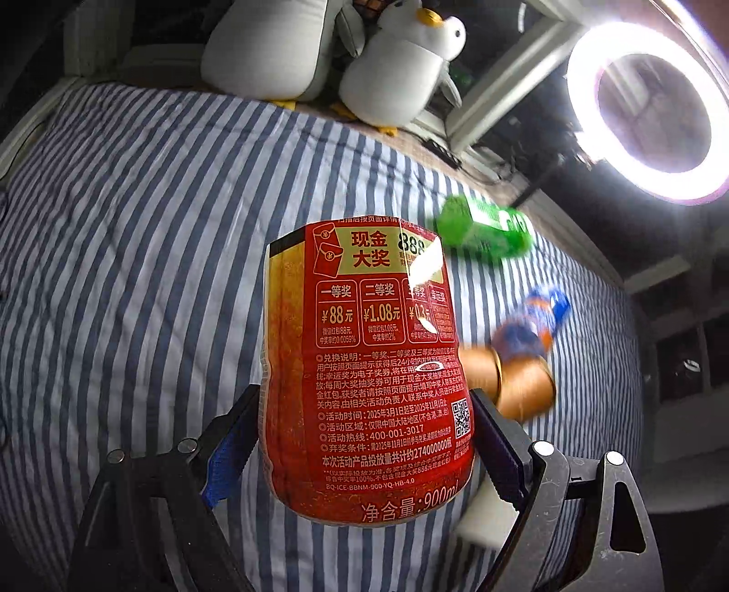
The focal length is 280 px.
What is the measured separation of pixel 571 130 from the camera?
11.42 inches

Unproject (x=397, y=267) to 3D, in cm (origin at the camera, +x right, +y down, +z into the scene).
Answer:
(1.0, -1.4, 8.7)

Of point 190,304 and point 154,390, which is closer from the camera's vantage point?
point 154,390

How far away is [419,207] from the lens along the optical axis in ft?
1.044

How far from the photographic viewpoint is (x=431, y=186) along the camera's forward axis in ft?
1.109

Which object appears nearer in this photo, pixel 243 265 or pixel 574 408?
pixel 243 265

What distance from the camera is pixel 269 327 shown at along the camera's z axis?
9.1cm

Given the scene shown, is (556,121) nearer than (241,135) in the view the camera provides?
No

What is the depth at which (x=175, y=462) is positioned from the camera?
0.060 meters

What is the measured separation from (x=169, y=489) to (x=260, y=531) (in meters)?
0.159

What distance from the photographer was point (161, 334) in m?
0.168

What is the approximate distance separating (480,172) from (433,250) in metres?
0.448

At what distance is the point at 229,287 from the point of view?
202 mm

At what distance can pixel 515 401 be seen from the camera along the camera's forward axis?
0.216 metres

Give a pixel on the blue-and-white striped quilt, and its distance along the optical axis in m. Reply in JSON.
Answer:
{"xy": [137, 228], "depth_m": 0.175}

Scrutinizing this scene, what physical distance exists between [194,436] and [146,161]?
26.2cm

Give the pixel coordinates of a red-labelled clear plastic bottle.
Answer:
(365, 377)

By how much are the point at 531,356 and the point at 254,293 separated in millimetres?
266

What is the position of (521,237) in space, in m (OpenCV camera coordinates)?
(0.192, -0.091, 0.299)
